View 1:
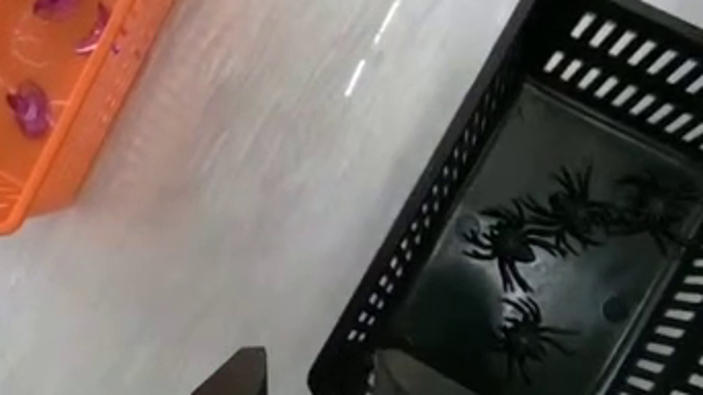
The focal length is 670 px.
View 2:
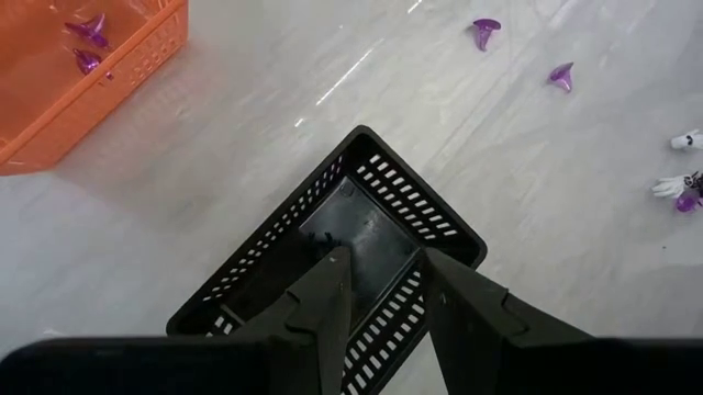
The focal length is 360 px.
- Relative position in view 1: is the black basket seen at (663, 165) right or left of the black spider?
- right
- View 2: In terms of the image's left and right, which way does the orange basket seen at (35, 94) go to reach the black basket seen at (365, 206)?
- right
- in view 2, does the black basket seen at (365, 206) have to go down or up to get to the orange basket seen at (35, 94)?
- up
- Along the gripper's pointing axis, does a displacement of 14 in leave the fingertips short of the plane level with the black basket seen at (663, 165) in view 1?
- no
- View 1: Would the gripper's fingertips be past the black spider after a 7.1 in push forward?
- yes
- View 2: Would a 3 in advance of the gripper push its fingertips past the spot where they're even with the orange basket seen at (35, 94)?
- no
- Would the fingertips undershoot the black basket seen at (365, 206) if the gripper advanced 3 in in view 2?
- yes
